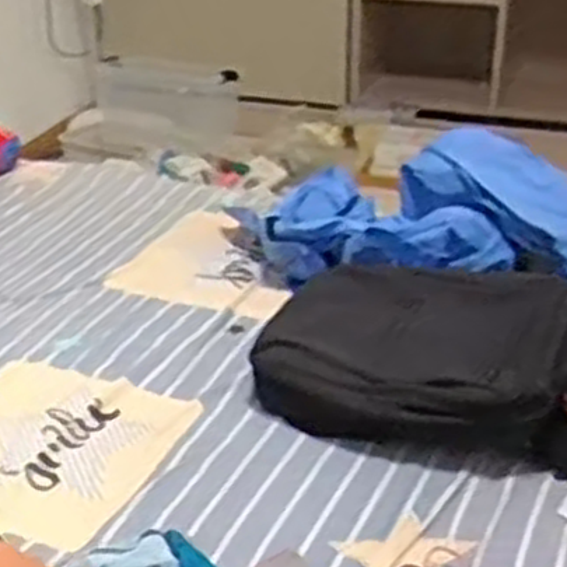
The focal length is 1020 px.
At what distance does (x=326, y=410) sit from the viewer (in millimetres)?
1361

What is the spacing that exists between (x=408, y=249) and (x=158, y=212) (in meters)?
0.634

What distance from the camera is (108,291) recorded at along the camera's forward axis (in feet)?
5.735

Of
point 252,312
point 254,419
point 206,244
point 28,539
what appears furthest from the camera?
point 206,244

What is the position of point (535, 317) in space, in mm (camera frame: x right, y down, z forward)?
(312, 43, 1290)

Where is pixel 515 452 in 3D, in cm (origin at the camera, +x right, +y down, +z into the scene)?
(29.1, 21.3, 128.0)

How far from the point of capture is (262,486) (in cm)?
140.2

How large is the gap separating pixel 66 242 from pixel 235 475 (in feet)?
2.105

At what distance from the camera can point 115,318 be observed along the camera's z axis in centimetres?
167.9

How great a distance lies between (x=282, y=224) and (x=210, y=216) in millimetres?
351

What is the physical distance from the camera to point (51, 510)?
49.26 inches

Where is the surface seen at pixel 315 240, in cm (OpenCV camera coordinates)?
(5.1, -6.8, 168.1)

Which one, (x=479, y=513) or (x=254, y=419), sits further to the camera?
(x=254, y=419)

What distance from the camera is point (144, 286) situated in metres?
1.768

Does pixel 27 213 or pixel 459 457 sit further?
pixel 27 213

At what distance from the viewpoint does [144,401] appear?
146.7cm

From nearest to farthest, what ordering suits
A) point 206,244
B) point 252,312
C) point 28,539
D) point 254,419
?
1. point 28,539
2. point 254,419
3. point 252,312
4. point 206,244

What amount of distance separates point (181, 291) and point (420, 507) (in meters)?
0.630

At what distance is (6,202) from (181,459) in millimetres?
933

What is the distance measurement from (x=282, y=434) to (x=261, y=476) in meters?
0.069

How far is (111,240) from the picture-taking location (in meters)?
1.895

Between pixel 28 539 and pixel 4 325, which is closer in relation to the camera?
pixel 28 539

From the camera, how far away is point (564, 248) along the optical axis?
155.9cm
